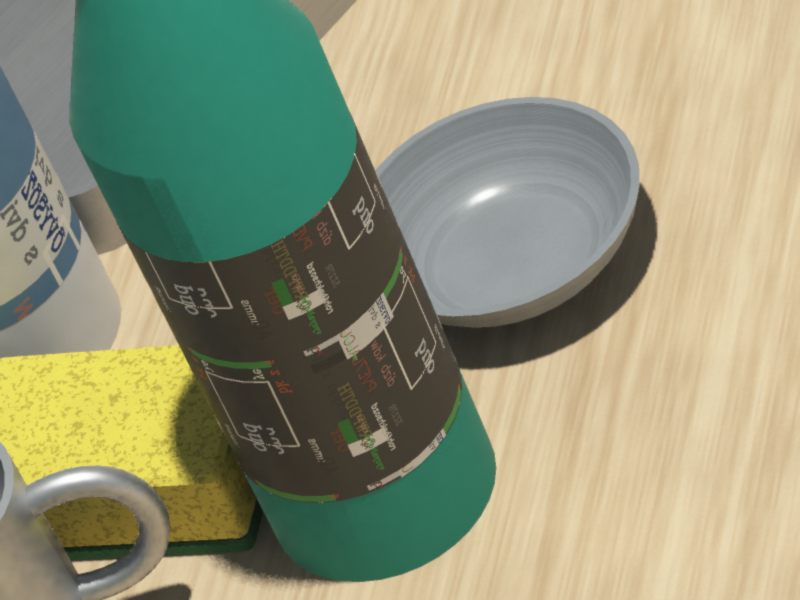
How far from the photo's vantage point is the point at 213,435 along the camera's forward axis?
3.621ft

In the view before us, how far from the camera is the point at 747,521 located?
1063mm

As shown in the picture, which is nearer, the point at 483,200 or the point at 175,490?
the point at 175,490

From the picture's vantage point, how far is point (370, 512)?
1.069 m

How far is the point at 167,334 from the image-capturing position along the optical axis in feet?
3.934

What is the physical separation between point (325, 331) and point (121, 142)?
0.299 ft

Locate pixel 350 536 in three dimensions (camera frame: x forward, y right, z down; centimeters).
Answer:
(107.7, -1.5, 7.4)

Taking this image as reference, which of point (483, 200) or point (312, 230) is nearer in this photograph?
point (312, 230)

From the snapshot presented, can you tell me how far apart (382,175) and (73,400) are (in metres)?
0.134

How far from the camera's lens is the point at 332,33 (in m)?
1.284

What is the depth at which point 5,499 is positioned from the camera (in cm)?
105.2

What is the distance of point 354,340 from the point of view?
1024 millimetres

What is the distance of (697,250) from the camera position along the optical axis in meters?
1.150

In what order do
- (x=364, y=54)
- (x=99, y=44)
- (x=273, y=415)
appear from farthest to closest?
(x=364, y=54), (x=273, y=415), (x=99, y=44)

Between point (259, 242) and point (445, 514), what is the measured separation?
0.457 feet

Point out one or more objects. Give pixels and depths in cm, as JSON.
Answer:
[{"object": "bowl", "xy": [511, 205], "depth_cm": 118.6}]

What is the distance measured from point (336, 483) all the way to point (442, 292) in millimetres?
127

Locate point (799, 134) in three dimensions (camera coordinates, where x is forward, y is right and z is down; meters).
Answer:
(1.173, 0.136, -0.056)
